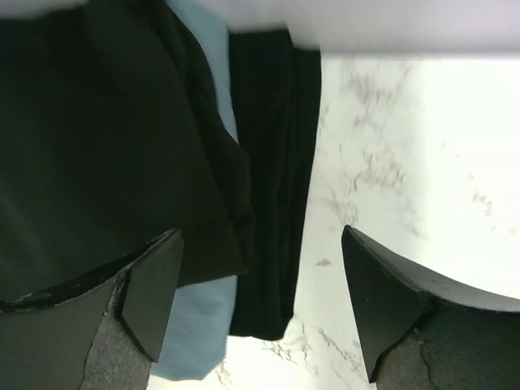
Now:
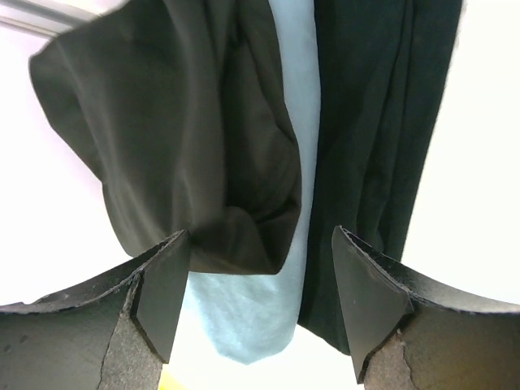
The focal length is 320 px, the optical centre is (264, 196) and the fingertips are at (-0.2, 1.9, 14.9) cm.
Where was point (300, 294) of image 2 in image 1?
[233, 305]
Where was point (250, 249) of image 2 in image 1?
[229, 251]
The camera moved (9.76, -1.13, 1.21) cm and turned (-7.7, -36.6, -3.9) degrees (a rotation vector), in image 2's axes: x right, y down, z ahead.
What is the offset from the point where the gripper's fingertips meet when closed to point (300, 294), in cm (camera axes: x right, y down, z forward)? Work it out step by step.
Match in image 1: (233, 305)
Lens distortion: small
With the camera's turn undone = (233, 305) rotated by (7.7, 36.6, 3.9) degrees = (446, 275)
Shift in x = 446 - 300 = 146 px
Pixels from centre = 446 - 264 = 182 px
Depth = (focal length * move right - pixels from centre * move ahead) / shift = (320 * 9.76 - 182 * 1.21) / 146 = (3123.2 - 220.22) / 146 = 2902.98 / 146 = 19.9 cm
Right of the camera = (x - centre x) * depth / focal length = (300 - 264) * 19.9 / 320 = 2.2 cm
Down from the camera = (y - centre y) * depth / focal length = (294 - 196) * 19.9 / 320 = 6.1 cm
From the fingertips = (right, down, depth) - fingertips = (2.2, 6.1, 19.9) - (-0.2, 1.9, 14.9) = (2.4, 4.2, 5.0) cm
Between the fingers? no
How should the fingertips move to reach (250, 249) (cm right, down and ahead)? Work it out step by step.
Match in image 1: (229, 251)
Lens distortion: small
With the camera's turn undone = (229, 251) rotated by (7.7, 36.6, 3.9) degrees = (448, 216)
Shift in x = 448 - 250 = 198 px
Pixels from centre = 448 - 264 = 184 px
Depth = (focal length * move right - pixels from centre * move ahead) / shift = (320 * 9.76 - 184 * 1.21) / 198 = (3123.2 - 222.64) / 198 = 2900.56 / 198 = 14.6 cm
Right of the camera = (x - centre x) * depth / focal length = (250 - 264) * 14.6 / 320 = -0.6 cm
Down from the camera = (y - centre y) * depth / focal length = (249 - 196) * 14.6 / 320 = 2.4 cm
From the fingertips = (right, down, depth) - fingertips = (-0.6, 2.4, 14.6) - (-0.2, 1.9, 14.9) = (-0.4, 0.5, -0.3) cm
Between the fingers? yes
